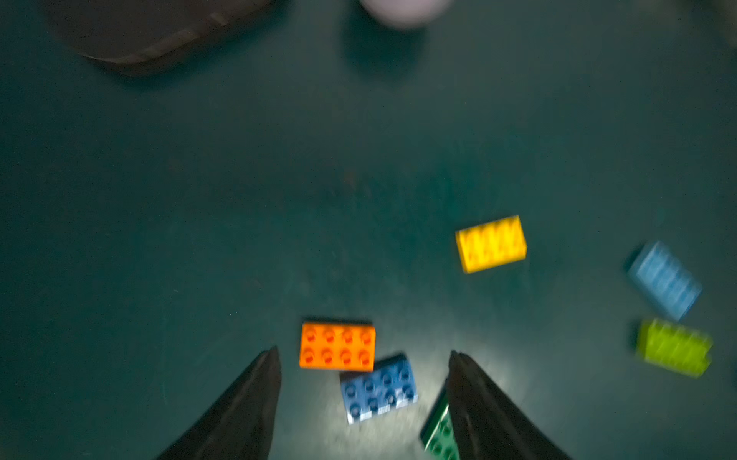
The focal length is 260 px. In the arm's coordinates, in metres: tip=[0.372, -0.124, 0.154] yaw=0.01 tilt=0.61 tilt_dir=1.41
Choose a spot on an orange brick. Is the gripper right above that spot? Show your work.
Orange brick: pixel (339, 347)
Going straight down, the gripper lands at: (347, 305)
Error right in the picture ≈ -0.008 m
Error up in the picture ≈ -0.033 m
Picture right, in the arm's axes = (cos(yaw), sin(yaw)) = (cos(0.01), sin(0.01)) = (1.000, 0.010)
Picture up, in the arm's axes = (-sin(yaw), cos(yaw)) = (-0.010, 1.000)
Move = error right * picture right + error up * picture up = -0.008 * (1.000, 0.010) + (-0.033) * (-0.010, 1.000) = (-0.008, -0.033) m
Goal = tip + move = (0.372, -0.124) + (-0.008, -0.033) = (0.364, -0.157) m
Distance to move = sqrt((-0.008)^2 + (-0.033)^2) = 0.034 m
Lined up (within 0.02 m)? 0.034 >= 0.02, so no
